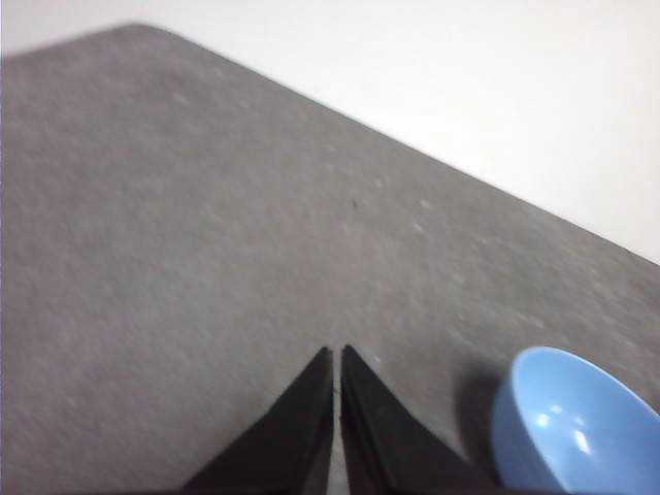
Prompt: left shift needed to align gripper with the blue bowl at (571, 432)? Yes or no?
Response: no

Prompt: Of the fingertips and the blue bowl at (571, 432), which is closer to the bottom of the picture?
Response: the blue bowl at (571, 432)

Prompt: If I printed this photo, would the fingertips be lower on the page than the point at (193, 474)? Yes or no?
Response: no

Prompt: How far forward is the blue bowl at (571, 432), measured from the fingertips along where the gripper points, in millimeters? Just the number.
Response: 141

